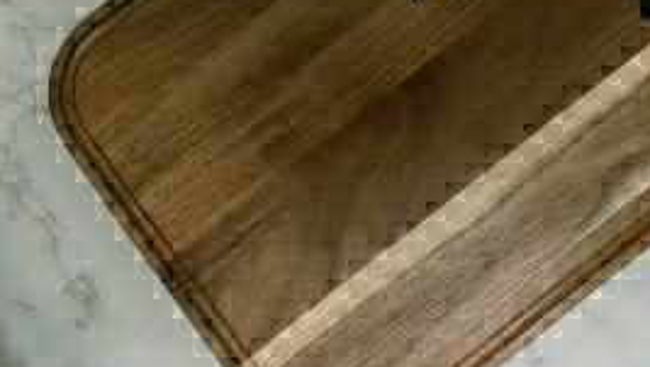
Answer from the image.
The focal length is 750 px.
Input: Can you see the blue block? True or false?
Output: false
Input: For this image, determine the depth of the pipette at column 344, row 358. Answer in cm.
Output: no pipette in this image
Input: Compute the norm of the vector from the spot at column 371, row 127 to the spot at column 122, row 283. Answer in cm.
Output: 17.6 cm
